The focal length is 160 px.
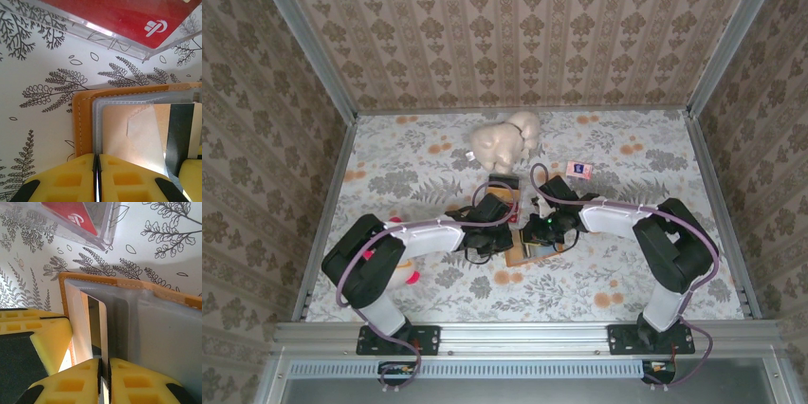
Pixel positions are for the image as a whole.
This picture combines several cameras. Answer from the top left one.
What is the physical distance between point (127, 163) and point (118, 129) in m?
0.02

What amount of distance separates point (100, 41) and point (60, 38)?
0.02m

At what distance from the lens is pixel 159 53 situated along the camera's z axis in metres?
0.10

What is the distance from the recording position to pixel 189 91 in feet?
0.34

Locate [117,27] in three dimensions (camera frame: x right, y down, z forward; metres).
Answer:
(0.008, -0.034, 0.076)

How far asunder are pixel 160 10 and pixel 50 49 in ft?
0.16

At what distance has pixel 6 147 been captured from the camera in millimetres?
75

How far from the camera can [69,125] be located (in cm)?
8.7

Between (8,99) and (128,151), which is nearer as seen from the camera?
(8,99)

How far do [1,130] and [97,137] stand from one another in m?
0.05

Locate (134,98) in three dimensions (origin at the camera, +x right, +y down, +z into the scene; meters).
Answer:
(0.018, -0.001, 0.088)

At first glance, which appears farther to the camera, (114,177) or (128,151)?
(128,151)

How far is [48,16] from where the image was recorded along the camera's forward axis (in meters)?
0.07

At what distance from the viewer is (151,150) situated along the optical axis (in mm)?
92

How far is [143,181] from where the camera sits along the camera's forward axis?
62 mm

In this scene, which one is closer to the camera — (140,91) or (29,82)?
(29,82)

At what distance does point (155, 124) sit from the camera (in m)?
0.09
